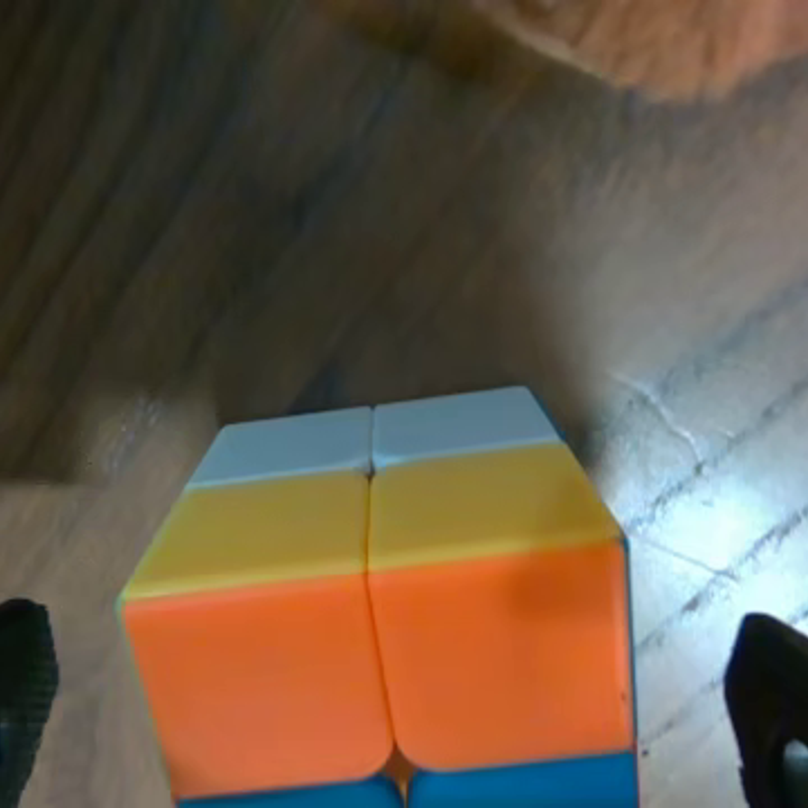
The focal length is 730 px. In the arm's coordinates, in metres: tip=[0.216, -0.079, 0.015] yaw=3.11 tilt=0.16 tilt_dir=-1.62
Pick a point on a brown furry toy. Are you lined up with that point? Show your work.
Brown furry toy: pixel (678, 48)
Where the gripper would land: (378, 668)
Offset right in the image ≈ 0.041 m
Offset up in the image ≈ 0.079 m
Image right, in the arm's axes = (cos(yaw), sin(yaw)) = (cos(3.11), sin(3.11)) = (-1.000, 0.032)
Image up, in the arm's axes = (-sin(yaw), cos(yaw)) = (-0.032, -1.000)
Move = offset right × image right + offset up × image up = 0.041 × (-1.000, 0.032) + 0.079 × (-0.032, -1.000) = (-0.044, -0.078) m
Target = tip + move = (0.216, -0.079) + (-0.044, -0.078) = (0.172, -0.157) m
Distance to move = √((-0.044)² + (-0.078)²) = 0.090 m
Lined up (within 0.02 m)? 0.090 ≥ 0.02, so no
